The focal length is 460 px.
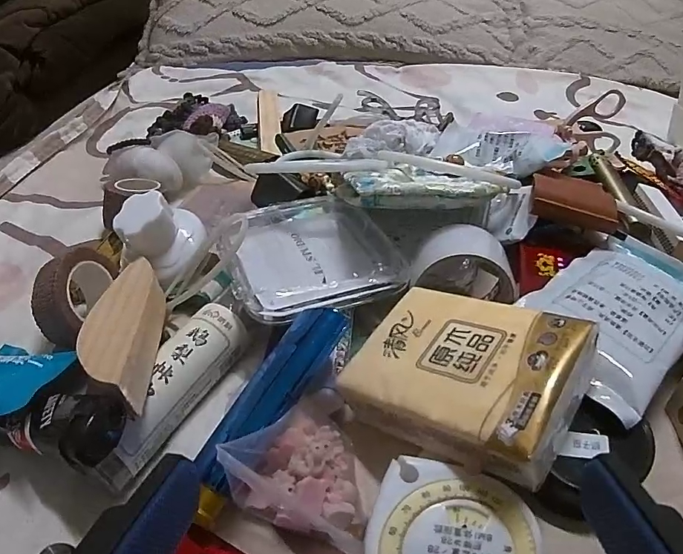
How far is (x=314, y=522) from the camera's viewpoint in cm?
11.9

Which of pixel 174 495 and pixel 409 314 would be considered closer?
pixel 174 495

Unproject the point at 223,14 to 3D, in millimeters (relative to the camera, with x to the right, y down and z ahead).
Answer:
(-201, -435, 647)

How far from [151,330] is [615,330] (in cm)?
17.4

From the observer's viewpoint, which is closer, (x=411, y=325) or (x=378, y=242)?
(x=411, y=325)

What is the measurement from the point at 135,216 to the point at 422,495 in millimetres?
174

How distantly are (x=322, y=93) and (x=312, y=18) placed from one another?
0.896ft

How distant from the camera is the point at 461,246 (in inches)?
6.79

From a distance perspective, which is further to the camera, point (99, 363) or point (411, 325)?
point (411, 325)

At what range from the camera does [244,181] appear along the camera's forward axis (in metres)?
0.278

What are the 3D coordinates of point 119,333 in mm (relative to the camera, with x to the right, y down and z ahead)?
(-79, 18, 147)

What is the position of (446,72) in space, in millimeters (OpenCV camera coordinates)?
(118, -247, 496)

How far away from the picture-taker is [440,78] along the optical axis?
1.613 ft

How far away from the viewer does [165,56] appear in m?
0.660

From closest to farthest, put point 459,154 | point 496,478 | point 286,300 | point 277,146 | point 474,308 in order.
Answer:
point 496,478 < point 474,308 < point 286,300 < point 459,154 < point 277,146

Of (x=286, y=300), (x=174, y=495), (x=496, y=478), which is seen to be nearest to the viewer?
(x=174, y=495)

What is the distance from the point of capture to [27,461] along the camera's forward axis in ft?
0.434

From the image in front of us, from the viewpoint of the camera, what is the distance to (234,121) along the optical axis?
0.402m

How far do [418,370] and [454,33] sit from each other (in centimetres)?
68.9

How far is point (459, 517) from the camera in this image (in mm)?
109

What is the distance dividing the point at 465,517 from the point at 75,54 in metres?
0.706

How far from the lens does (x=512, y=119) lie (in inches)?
12.79

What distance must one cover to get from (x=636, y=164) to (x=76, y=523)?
388mm
